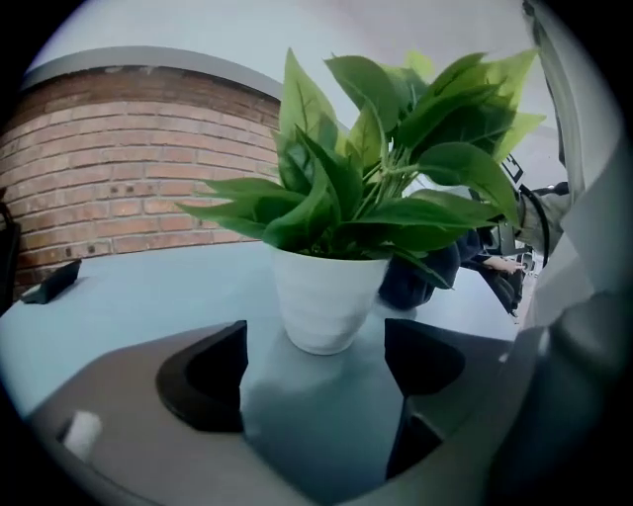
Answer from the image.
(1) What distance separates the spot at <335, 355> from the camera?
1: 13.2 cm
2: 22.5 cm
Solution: 1
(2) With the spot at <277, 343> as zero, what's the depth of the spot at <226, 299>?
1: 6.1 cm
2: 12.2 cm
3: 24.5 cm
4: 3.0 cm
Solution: 1
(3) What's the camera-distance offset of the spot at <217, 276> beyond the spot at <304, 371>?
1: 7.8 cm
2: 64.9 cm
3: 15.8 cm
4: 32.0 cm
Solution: 3
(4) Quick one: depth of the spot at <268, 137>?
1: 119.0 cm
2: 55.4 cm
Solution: 2
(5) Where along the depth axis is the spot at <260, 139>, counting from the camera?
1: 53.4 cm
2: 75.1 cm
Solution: 1
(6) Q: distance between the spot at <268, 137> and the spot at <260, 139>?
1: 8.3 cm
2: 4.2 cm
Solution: 2
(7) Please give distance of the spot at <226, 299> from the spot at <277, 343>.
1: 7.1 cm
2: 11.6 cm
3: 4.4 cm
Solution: 2
